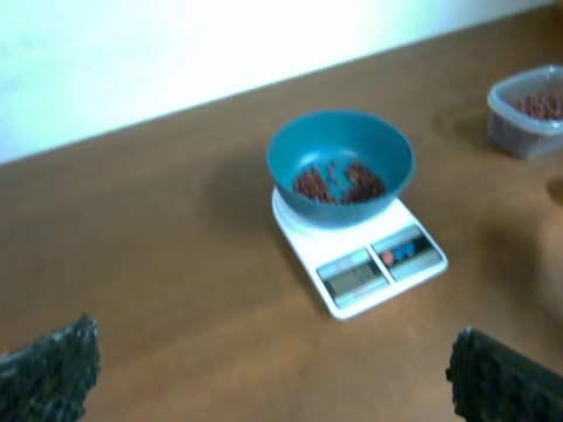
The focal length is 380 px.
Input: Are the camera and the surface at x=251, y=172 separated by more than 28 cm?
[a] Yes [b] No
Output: a
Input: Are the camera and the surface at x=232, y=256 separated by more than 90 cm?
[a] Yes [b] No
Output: b
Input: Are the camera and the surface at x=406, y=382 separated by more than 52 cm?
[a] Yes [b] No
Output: b
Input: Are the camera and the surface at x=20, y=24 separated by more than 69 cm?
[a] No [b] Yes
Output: a
